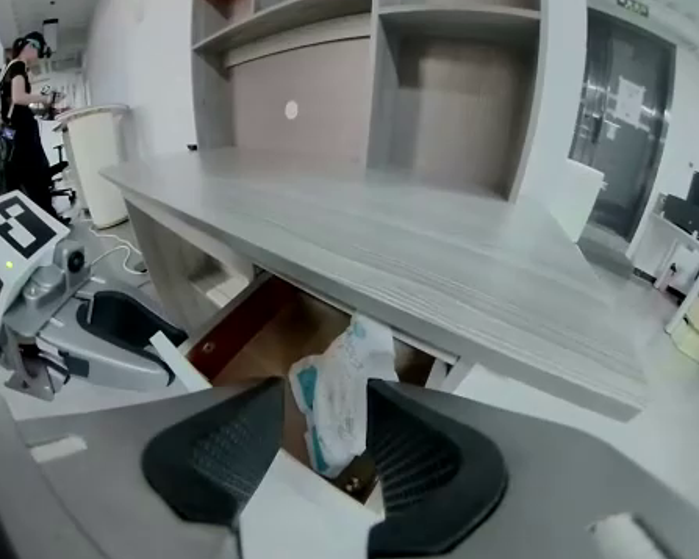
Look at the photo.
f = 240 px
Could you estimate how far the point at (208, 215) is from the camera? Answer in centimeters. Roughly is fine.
Around 18 cm.
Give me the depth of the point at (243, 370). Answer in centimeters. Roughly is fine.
Around 22 cm.
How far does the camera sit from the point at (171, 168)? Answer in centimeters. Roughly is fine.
Around 37 cm.
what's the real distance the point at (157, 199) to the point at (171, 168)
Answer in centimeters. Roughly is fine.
Around 25 cm.
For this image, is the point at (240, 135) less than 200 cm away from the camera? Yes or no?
Yes.
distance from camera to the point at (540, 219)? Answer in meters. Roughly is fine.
Around 0.26 m.
